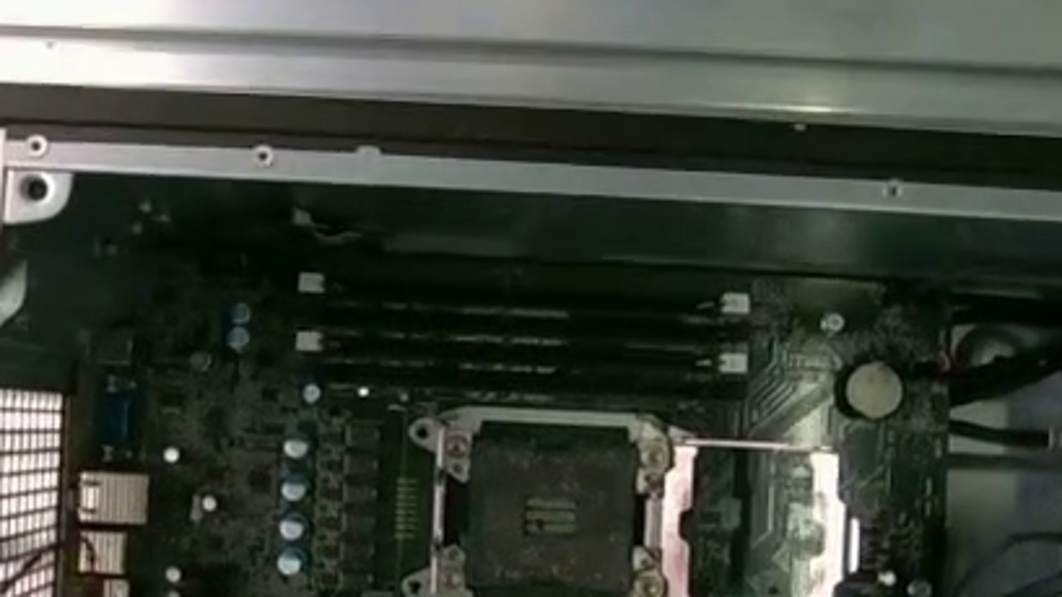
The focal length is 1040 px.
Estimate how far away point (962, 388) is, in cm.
38.3
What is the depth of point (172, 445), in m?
0.370
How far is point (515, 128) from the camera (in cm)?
22.4
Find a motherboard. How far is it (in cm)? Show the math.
Position in the image: (395, 455)
Edge pixels: (80, 548), (933, 589)
Size in pixels = sqrt((933 - 80)^2 + (589 - 548)^2) = 854 px
Actual size ≈ 29.9 cm
Distance from the camera = focal length * actual size / size in pixels = 1040 * 29.9 / 854 = 36.4 cm
